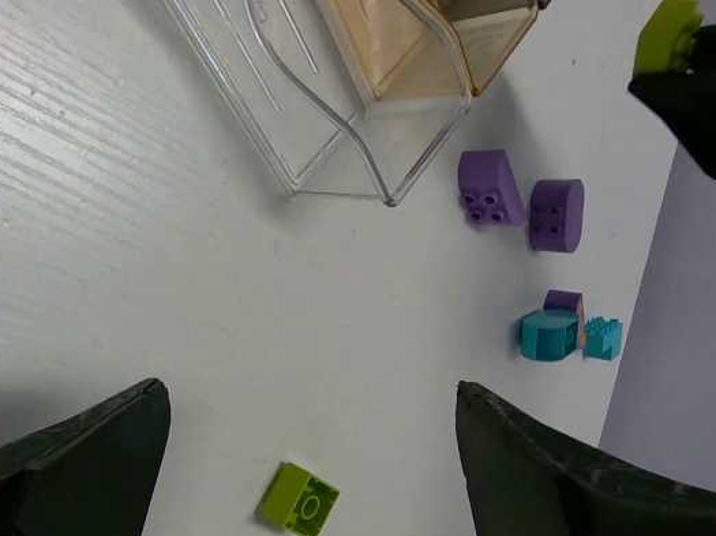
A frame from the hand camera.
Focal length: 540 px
Q1. If a scanner bar swept this photo starting at its right side, which would it pass over sooner, the studs-up green brick at (x=299, y=501) or the lime green lego at (x=664, y=47)?
A1. the lime green lego

Q2. To put a marker next to the studs-up green brick at (x=299, y=501) on the side farthest from the lime green lego at (x=664, y=47), should it go on the left or right of the studs-up green brick at (x=299, y=501) in the photo?
A2. left

